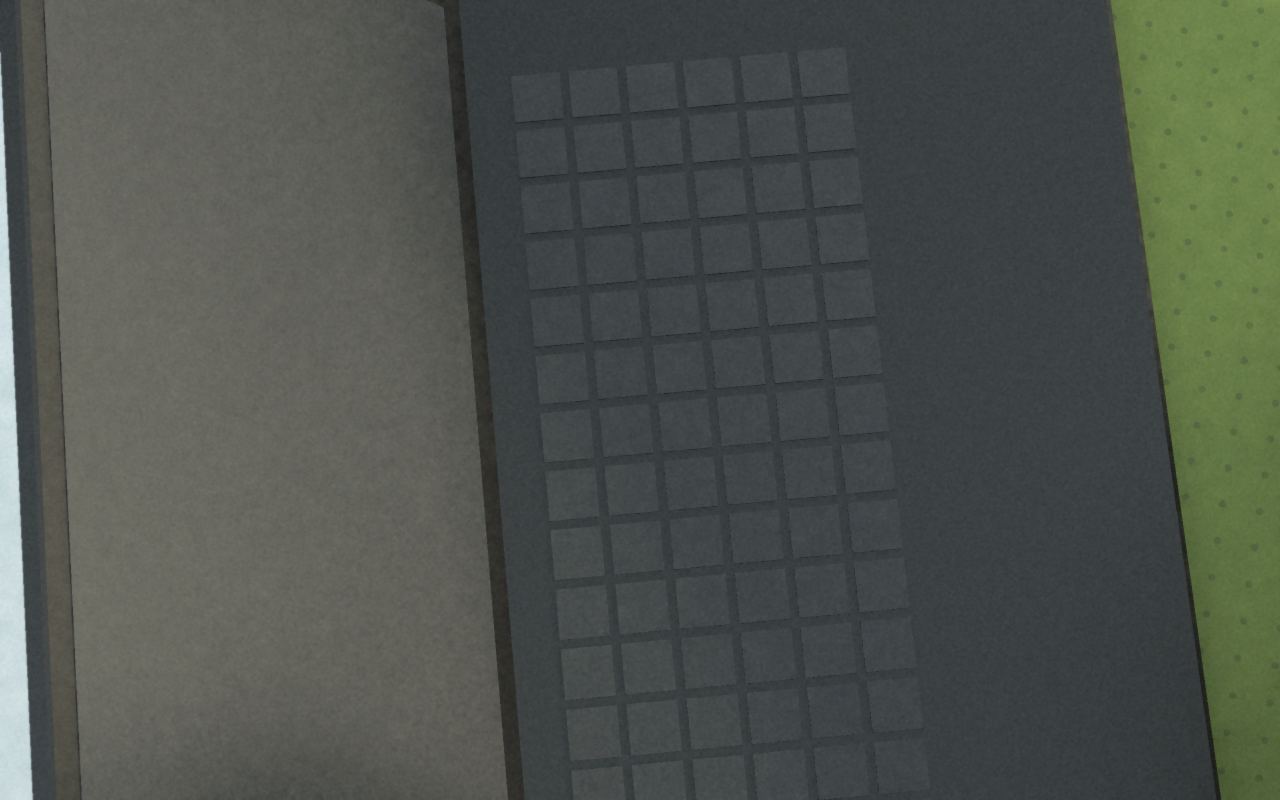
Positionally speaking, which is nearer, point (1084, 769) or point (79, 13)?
point (79, 13)

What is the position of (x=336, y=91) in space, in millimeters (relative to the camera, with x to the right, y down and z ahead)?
(-92, -94, 730)

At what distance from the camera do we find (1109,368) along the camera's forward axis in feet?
2.546

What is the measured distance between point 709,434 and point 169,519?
0.202 m

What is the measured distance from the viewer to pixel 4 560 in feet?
5.293

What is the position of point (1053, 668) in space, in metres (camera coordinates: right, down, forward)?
(0.130, 0.085, 0.757)

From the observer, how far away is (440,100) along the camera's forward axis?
77.8cm

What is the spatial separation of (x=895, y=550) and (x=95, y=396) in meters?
0.270

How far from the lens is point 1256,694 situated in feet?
2.519

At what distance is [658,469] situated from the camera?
769 mm

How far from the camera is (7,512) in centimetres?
162.0

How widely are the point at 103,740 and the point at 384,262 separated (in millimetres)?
196

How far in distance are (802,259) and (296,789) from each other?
0.246m

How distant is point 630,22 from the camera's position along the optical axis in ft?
2.619

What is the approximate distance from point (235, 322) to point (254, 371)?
0.015 m

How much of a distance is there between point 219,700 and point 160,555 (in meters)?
0.042

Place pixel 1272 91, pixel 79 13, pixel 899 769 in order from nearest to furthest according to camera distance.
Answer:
pixel 79 13 < pixel 899 769 < pixel 1272 91

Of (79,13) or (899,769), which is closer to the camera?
(79,13)

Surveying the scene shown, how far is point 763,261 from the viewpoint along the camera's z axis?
78.1 centimetres

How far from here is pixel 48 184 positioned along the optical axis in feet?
2.025

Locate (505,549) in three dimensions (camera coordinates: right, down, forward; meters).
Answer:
(-0.043, 0.048, 0.764)

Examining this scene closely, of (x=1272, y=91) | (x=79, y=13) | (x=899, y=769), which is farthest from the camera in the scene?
(x=1272, y=91)
